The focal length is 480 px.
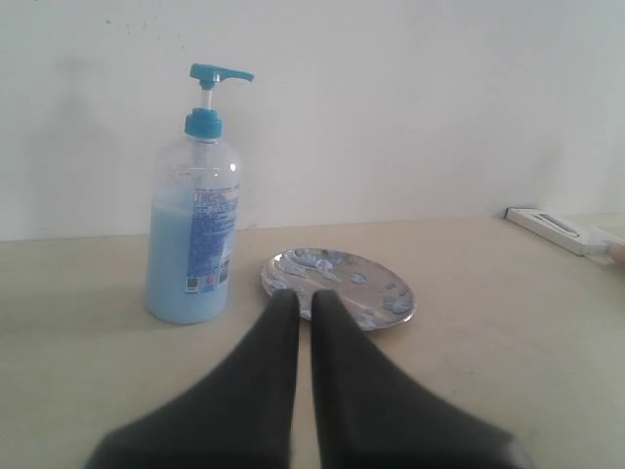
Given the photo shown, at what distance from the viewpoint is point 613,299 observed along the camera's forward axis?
80.1 centimetres

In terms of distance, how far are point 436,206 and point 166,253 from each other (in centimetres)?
65.2

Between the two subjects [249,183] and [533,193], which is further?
[533,193]

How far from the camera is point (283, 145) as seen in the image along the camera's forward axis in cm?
76.3

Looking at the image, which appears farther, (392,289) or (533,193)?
(533,193)

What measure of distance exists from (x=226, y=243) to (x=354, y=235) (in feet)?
1.294

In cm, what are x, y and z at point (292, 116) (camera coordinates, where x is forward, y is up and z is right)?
(74.8, 15.0, -2.8)

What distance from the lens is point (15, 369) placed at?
0.422m

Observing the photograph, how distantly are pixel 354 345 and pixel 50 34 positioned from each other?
24.05 inches

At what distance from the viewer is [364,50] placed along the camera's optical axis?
75.3cm

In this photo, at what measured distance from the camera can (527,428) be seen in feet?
1.517

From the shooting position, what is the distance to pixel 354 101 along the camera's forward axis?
0.788m

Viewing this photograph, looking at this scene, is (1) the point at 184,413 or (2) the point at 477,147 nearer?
(1) the point at 184,413

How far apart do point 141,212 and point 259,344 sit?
0.659 metres

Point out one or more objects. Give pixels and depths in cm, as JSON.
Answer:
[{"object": "bottle", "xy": [193, 245], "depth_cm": 49.4}, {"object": "plate", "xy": [342, 283], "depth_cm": 64.8}]

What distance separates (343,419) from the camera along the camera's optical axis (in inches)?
2.38

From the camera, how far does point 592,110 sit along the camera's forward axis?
3.550 feet

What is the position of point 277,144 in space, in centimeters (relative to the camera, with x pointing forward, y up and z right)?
(75.7, 10.9, -5.2)
